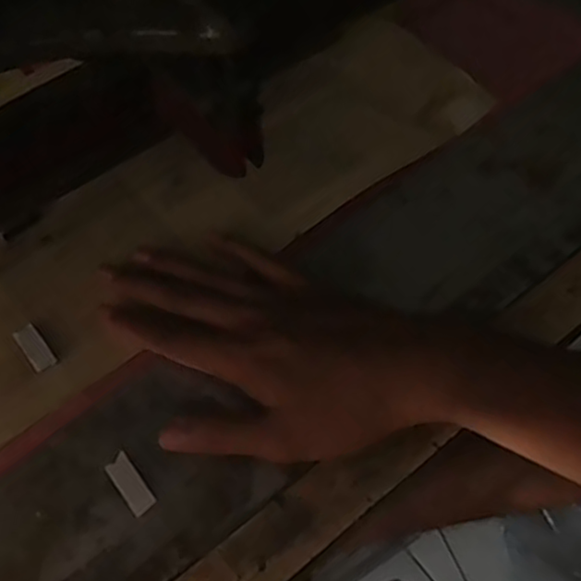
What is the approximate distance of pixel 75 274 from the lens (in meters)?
0.406

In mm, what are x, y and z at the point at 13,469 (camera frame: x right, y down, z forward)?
(-140, 91, 354)

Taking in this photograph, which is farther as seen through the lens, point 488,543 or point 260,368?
point 488,543

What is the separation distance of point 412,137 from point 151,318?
0.222 metres

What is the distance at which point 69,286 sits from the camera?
402mm

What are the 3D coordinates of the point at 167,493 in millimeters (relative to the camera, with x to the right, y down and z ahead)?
(-61, 100, 343)

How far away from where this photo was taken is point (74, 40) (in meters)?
0.298

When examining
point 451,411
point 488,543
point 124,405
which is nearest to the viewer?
point 451,411

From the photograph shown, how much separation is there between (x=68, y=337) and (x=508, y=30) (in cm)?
40.5

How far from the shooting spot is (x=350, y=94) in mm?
500

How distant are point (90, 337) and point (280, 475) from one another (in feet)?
0.426

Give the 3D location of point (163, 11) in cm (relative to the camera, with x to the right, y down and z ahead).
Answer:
(-5.5, -12.2, 30.4)

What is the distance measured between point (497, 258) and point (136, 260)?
8.52 inches

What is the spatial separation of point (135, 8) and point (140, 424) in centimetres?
20.1

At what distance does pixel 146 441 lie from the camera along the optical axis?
355 mm

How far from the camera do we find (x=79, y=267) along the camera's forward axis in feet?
1.343

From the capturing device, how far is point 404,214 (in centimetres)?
44.1

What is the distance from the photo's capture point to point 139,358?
37.6 centimetres

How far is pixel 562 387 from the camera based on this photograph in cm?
33.9

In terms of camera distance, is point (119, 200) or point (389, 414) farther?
point (119, 200)

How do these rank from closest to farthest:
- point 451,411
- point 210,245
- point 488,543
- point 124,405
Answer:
point 451,411
point 124,405
point 210,245
point 488,543

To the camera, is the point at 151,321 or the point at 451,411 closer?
the point at 451,411

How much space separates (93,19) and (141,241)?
0.143 metres
